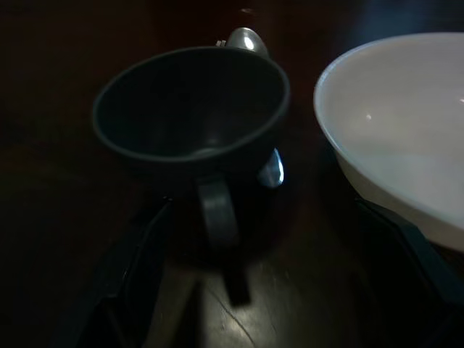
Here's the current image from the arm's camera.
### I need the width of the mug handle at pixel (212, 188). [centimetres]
1.0 centimeters

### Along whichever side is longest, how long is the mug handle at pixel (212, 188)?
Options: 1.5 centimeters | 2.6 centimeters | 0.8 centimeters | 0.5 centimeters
2.6 centimeters

